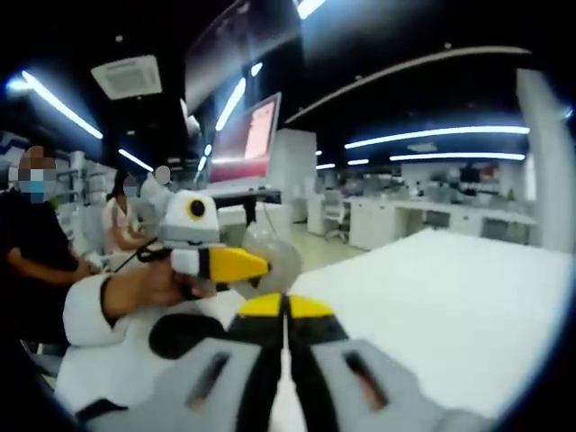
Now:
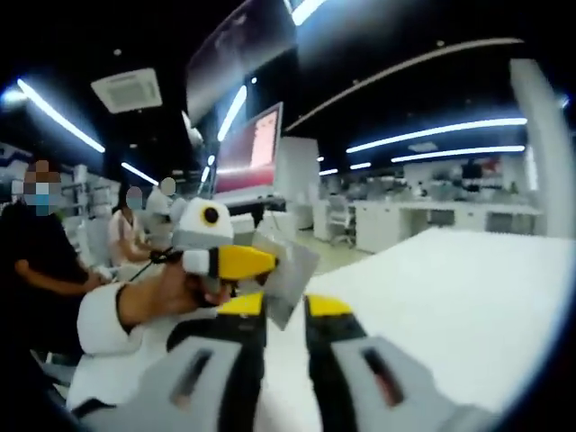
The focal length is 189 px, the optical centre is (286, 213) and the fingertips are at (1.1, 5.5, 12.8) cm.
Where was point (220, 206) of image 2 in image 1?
[207, 199]
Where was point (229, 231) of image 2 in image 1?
[215, 225]
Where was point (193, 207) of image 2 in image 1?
[179, 200]
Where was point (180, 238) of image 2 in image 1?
[166, 232]
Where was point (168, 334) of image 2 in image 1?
[152, 326]
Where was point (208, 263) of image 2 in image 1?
[198, 263]
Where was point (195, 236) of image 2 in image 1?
[181, 230]
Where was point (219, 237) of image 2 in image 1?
[205, 231]
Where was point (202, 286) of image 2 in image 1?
[189, 281]
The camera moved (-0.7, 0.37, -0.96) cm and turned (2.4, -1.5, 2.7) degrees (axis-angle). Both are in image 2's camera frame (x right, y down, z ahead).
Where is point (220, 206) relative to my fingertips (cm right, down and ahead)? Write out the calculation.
In image 1: (207, 199)
Lens distortion: small
Corrected for the turn = (207, 199) rotated by (-2.4, 1.5, -2.7) degrees = (213, 211)
Disparity in x = 213 − 220 = -7 px, too small to triangulate
Estimated depth ≈ 24.6 cm
Right of the camera ≈ -9.0 cm
Down from the camera ≈ -0.9 cm
From the fingertips = (right, down, depth) − fingertips = (-9.0, -0.9, 24.6) − (1.1, 5.5, 12.8) = (-10.1, -6.4, 11.8) cm
Is that point where the fingertips would close? no
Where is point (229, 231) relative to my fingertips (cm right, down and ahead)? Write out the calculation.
In image 1: (215, 225)
Lens distortion: small
Corrected for the turn = (215, 225) rotated by (-2.4, 1.5, -2.7) degrees = (221, 236)
Disparity in x = 221 − 229 = -8 px, too small to triangulate
Estimated depth ≈ 24.8 cm
Right of the camera ≈ -7.8 cm
Down from the camera ≈ 2.5 cm
From the fingertips = (right, down, depth) − fingertips = (-7.8, 2.5, 24.8) − (1.1, 5.5, 12.8) = (-8.9, -3.0, 12.0) cm
Is that point where the fingertips would close? no
